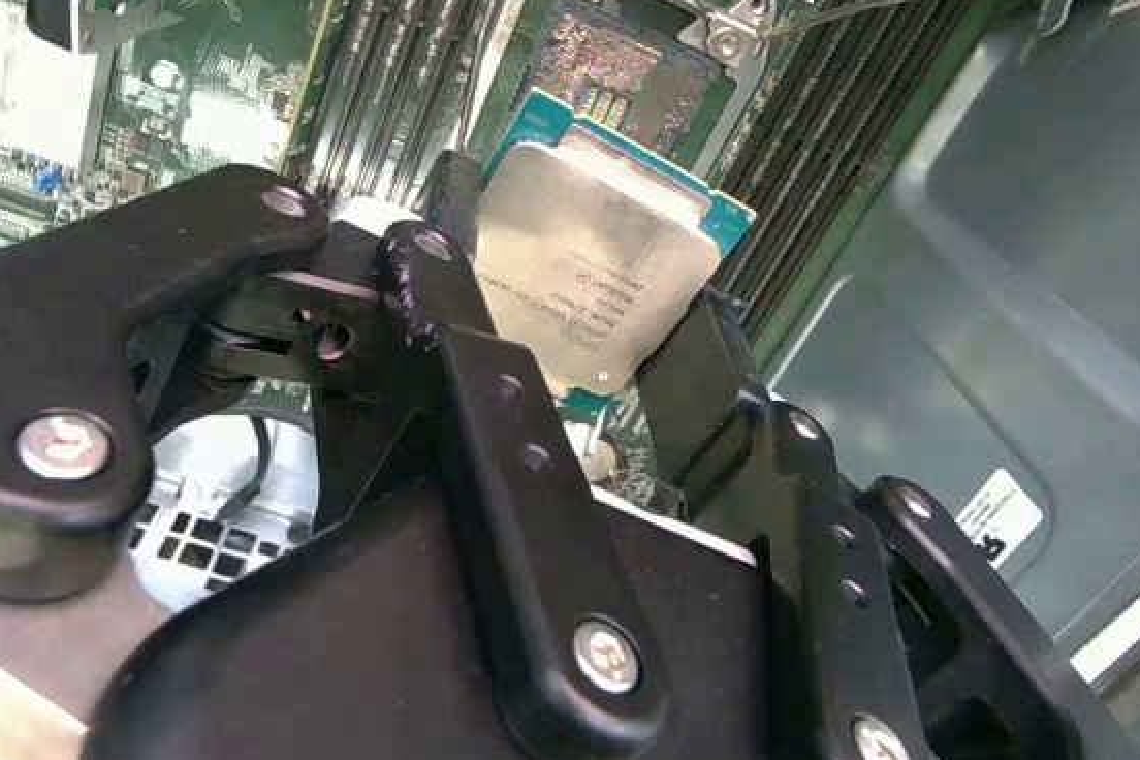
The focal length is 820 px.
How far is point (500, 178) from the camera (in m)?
0.14
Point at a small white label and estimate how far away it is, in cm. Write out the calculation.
Pixel: (1000, 515)
Edge pixels: (975, 494), (1021, 540)
Apparent span = sqrt((1021 - 975)^2 + (540 - 494)^2) = 65 px
True span: about 1.4 cm
Depth = focal length * true span / apparent span = 820 * 1.4 / 65 = 17.7 cm
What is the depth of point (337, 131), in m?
0.24
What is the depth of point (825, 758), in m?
0.07
